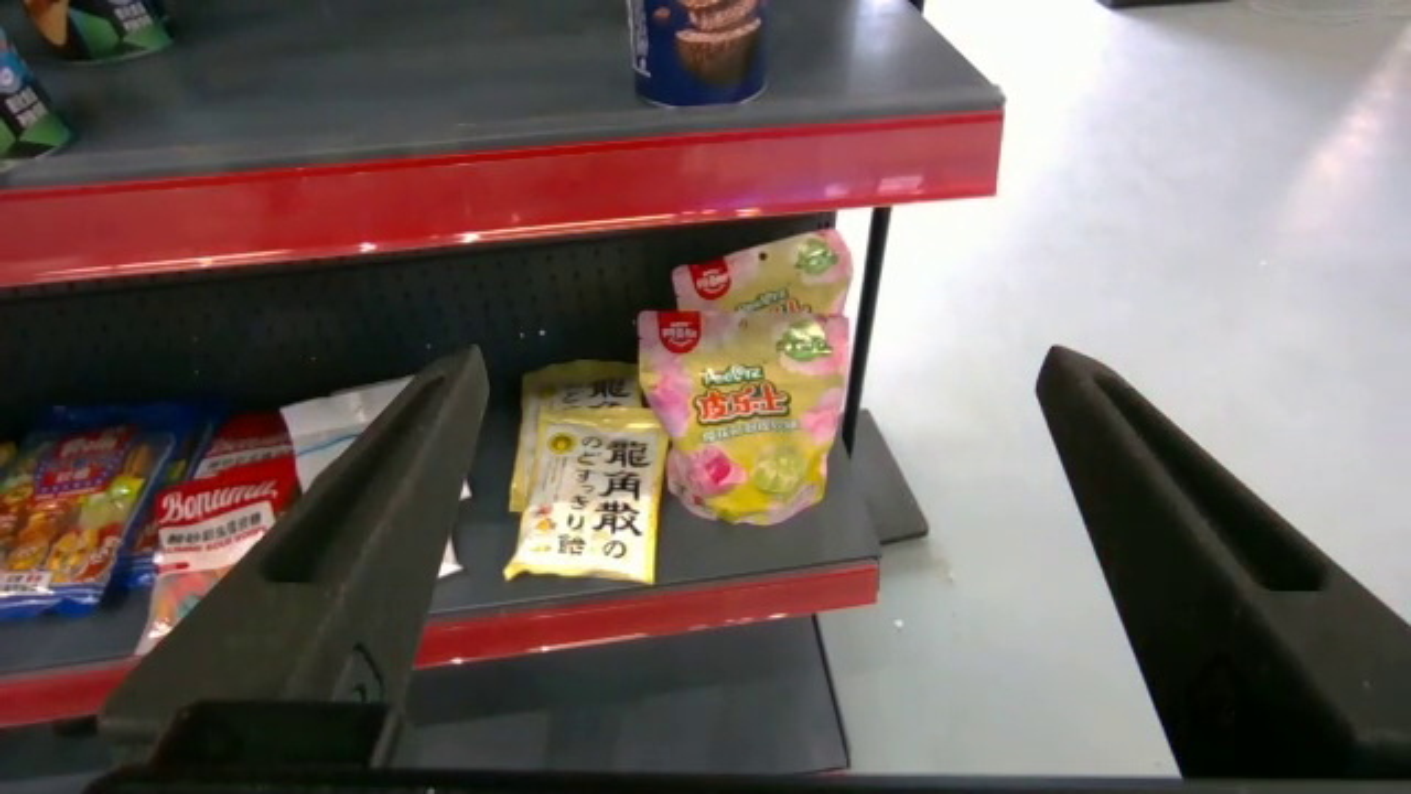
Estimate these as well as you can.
Looking at the picture, what's the actual width of the yellow sachet at (600, 448)? I need it in inches.
about 4.7 inches

please estimate depth for the green can at (36, 133)
I need it in inches.
about 12.9 inches

I want to know how far the yellow sachet at (600, 448) is from the camera. I need it in inches.
about 28.5 inches

